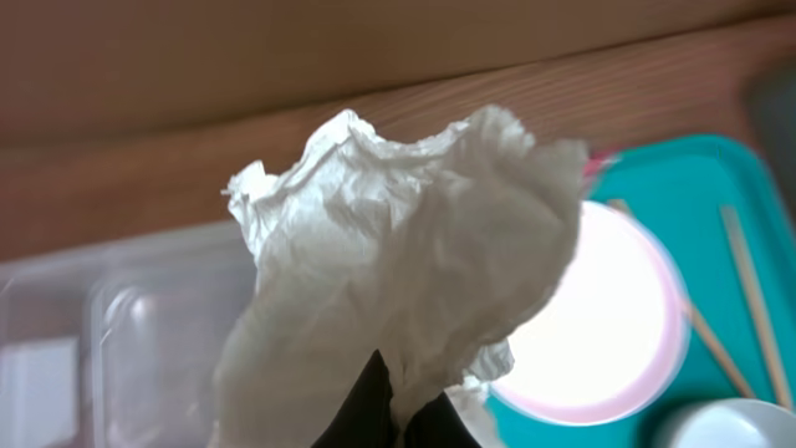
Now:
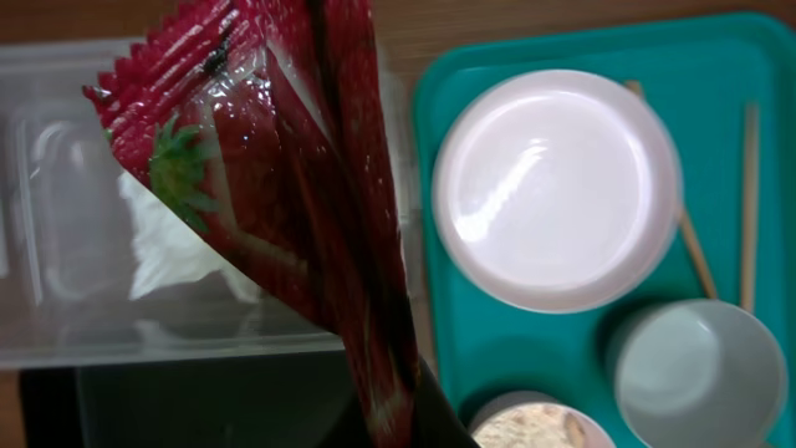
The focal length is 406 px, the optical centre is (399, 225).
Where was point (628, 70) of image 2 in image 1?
[611, 190]
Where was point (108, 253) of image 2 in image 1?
[165, 405]
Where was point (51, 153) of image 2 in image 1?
[119, 317]
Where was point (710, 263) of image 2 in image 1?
[734, 356]
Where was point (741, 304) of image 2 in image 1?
[779, 396]
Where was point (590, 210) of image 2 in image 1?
[604, 318]
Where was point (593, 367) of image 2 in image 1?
out of view
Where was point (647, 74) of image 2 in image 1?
[628, 191]
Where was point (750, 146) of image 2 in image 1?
[737, 242]
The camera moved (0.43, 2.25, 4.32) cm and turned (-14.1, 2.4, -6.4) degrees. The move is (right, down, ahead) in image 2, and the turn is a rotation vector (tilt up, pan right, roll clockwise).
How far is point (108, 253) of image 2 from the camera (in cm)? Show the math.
In image 1: (165, 405)
Lens distortion: small
With the camera's turn undone = (165, 405) rotated by (14.1, -2.4, 6.4) degrees = (146, 272)
Disparity in x = 146 - 108 = 38 px
Pixels from centre = 146 - 399 = -253 px
Depth = (focal length * move right - pixels from centre * move ahead) / disparity = (406 * 0.43 - (-253) * 4.32) / 38 = (174.58 - (-1092.96)) / 38 = 1267.54 / 38 = 33.4 cm
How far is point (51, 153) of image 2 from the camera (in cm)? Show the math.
In image 1: (119, 317)
Lens distortion: small
With the camera's turn undone = (119, 317) rotated by (14.1, -2.4, 6.4) degrees = (95, 184)
Disparity in x = 95 - 51 = 44 px
Pixels from centre = 95 - 399 = -304 px
Depth = (focal length * move right - pixels from centre * move ahead) / disparity = (406 * 0.43 - (-304) * 4.32) / 44 = (174.58 - (-1313.28)) / 44 = 1487.86 / 44 = 33.8 cm
